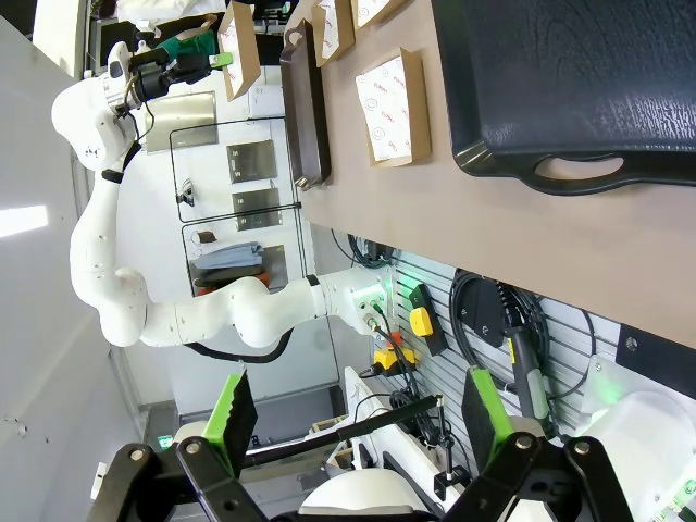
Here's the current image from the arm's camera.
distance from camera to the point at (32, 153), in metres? About 2.415m.
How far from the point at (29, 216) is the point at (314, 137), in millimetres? Around 2943mm.
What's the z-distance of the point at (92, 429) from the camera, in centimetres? The point at (92, 429) sits about 282.1cm away.
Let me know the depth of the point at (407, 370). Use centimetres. Roughly 91.8cm from the viewpoint.
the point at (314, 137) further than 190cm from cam Nope
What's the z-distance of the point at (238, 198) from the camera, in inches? 168.4in or so.
